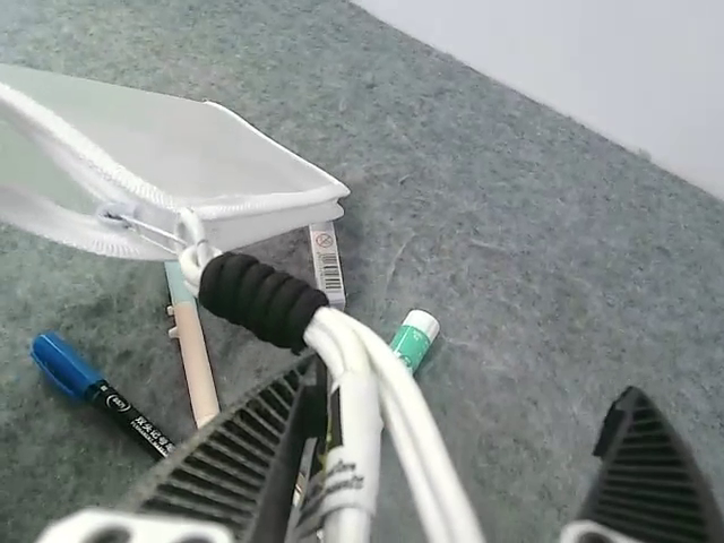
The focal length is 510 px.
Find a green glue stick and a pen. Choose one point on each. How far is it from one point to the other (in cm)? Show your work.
Green glue stick: at (419, 330), depth ≈ 28.5 cm
Pen: at (61, 364), depth ≈ 25.0 cm
Difference across the image ≈ 17.8 cm
Depth difference = 28.5 - 25.0 = 3.5 cm
Distance = √(difference across the image² + depth difference²) = √(17.8² + 3.5²) = 18.1 cm
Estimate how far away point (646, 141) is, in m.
0.417
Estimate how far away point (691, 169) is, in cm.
41.2
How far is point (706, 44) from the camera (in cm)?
35.4
